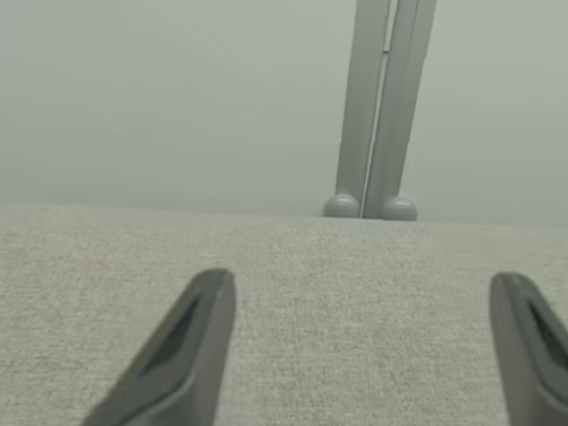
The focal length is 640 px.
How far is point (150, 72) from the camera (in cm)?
61.9
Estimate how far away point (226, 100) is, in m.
0.640
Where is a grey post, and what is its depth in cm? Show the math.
Location: (409, 12)
Edges: (355, 6), (433, 16)
Size in pixels = √((433 - 355)² + (16 - 6)²) = 79 px
Real size ≈ 7.6 cm
Depth = focal length × real size / size in pixels = 640 × 7.6 / 79 = 61.6 cm
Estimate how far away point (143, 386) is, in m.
0.080
